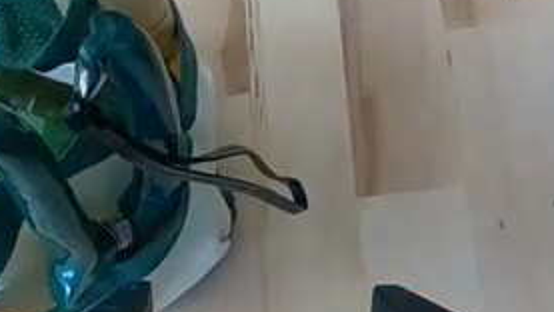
1. What distance separates the spot at pixel (251, 65) from the camera?
A: 55.5 cm
B: 32.2 cm
B
2. What distance separates the spot at pixel (437, 203) from the camera?
A: 12.9 cm
B: 28.3 cm
B
3. What distance separates the spot at pixel (543, 111) from the camera?
A: 28.5 cm
B: 18.6 cm
A
4. What distance separates the spot at pixel (353, 179) from the camera?
A: 29.4 cm
B: 13.6 cm
A
5. What distance separates the spot at pixel (93, 225) from the camera?
A: 25.5 cm
B: 17.4 cm
C: 55.1 cm
D: 37.5 cm
B
